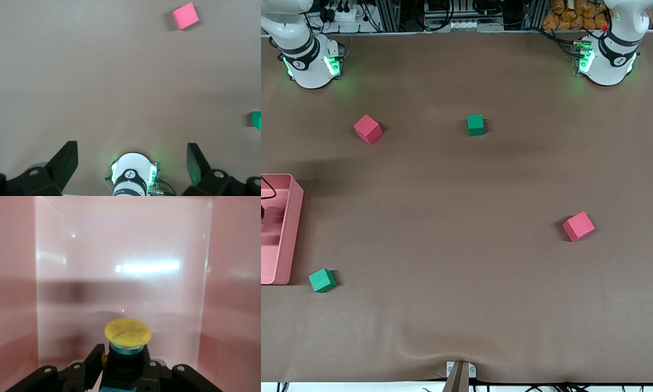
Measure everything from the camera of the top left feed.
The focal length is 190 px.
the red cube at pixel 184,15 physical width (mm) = 69
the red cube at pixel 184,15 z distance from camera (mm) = 564
